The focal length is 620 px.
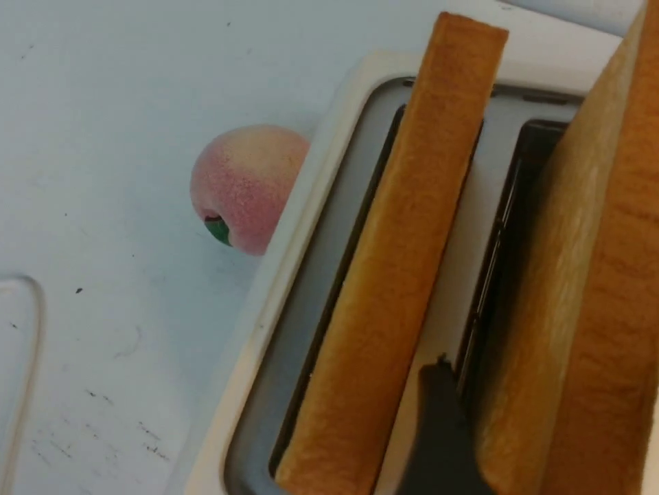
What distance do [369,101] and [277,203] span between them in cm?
13.9

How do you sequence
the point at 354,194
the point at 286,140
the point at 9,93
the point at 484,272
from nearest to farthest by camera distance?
the point at 484,272, the point at 354,194, the point at 286,140, the point at 9,93

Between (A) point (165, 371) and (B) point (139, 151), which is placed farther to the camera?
(B) point (139, 151)

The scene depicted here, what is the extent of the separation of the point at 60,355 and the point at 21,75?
0.891ft

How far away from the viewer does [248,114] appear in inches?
18.54

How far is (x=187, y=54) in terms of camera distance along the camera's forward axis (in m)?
0.515

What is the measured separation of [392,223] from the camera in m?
0.142

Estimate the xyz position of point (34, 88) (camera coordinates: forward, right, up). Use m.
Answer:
(0.530, -0.249, 0.134)

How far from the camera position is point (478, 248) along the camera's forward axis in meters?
0.182

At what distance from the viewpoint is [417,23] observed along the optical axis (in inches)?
18.82

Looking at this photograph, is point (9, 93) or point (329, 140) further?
point (9, 93)

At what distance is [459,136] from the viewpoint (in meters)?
0.146

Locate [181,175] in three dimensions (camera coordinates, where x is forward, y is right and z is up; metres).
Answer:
(0.457, -0.108, 0.053)

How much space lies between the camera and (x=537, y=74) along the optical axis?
19.8cm

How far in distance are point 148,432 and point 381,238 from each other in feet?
0.908

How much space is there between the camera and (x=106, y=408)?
0.380 m

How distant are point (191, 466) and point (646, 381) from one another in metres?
0.129

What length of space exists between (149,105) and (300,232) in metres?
0.335

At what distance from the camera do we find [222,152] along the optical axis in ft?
1.175

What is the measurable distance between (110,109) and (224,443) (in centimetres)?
38.9

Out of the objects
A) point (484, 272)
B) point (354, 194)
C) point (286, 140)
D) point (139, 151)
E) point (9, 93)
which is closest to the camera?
point (484, 272)

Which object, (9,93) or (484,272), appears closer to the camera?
(484,272)

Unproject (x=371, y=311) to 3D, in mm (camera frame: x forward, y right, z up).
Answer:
(139, 9, -14)
